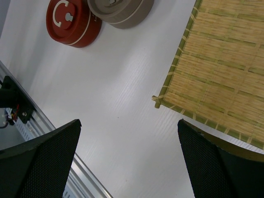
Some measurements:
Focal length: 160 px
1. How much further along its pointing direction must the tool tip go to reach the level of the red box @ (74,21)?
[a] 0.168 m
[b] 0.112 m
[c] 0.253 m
[c]
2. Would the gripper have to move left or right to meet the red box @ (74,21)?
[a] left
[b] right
[a]
